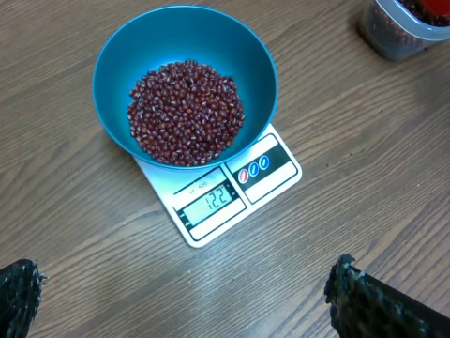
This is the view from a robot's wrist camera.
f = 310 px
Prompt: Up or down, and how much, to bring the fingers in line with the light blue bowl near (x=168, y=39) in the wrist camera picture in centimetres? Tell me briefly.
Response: Approximately 5.4 centimetres up.

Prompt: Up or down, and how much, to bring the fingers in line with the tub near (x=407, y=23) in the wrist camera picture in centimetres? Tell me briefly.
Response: Approximately 7.1 centimetres up.

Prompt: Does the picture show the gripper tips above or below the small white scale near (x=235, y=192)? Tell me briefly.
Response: The gripper tips appear below the small white scale near (x=235, y=192) in the picture.

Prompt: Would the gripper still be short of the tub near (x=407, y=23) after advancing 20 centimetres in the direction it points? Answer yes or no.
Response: yes

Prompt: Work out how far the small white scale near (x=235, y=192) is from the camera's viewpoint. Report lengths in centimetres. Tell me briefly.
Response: About 33.3 centimetres from the camera.

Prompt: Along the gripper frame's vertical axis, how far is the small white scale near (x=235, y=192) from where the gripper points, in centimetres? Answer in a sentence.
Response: For the arm to point straight at the small white scale near (x=235, y=192), its up/down shift in the gripper frame is 9.6 centimetres down.

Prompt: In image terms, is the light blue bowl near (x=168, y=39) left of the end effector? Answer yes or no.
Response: yes

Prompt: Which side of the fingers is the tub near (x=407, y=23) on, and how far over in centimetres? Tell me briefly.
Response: 24.6 centimetres to the right, more or less.

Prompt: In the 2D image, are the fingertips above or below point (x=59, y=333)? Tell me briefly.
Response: The fingertips appear above point (x=59, y=333) in the 2D image.

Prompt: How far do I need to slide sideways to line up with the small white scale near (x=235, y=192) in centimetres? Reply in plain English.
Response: For the small white scale near (x=235, y=192): 5.2 centimetres to the right.

